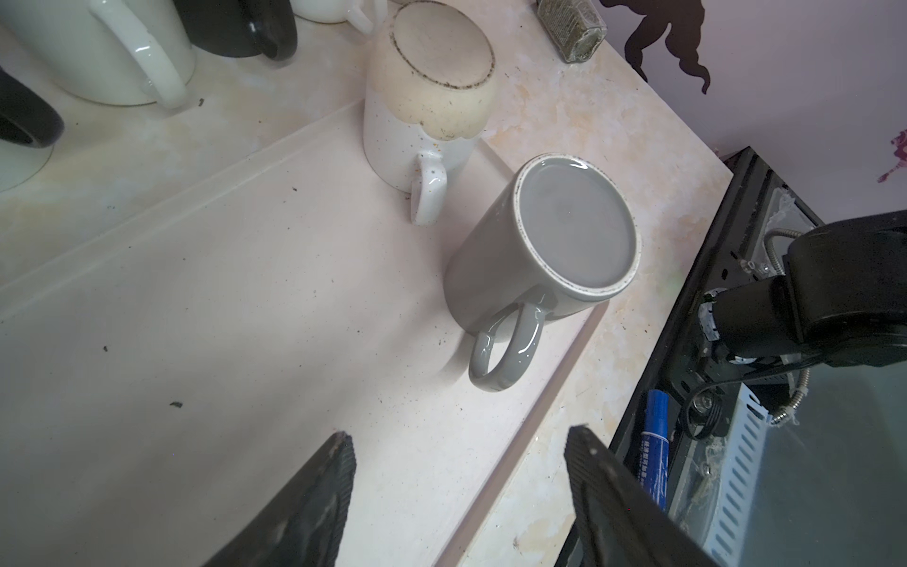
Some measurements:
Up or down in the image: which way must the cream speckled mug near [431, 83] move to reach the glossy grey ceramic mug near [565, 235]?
down
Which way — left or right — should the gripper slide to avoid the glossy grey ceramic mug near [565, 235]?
left
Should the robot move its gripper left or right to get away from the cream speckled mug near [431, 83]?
right
